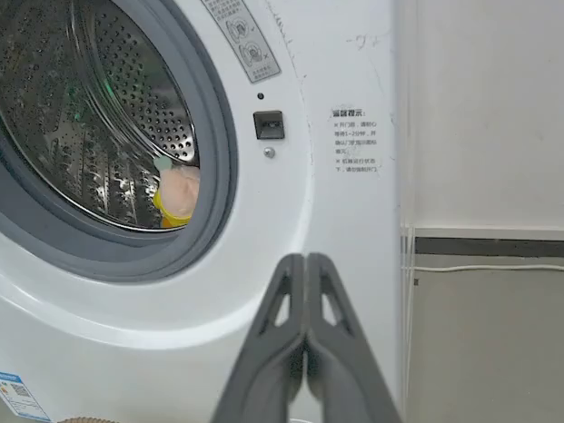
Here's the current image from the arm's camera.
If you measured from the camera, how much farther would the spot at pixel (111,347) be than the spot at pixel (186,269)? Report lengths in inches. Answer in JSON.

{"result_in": 2.7}

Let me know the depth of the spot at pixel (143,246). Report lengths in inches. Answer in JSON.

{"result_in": 20.7}

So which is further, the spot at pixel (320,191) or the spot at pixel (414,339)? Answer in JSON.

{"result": "spot at pixel (414,339)"}

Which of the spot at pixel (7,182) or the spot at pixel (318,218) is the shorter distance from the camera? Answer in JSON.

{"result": "spot at pixel (318,218)"}

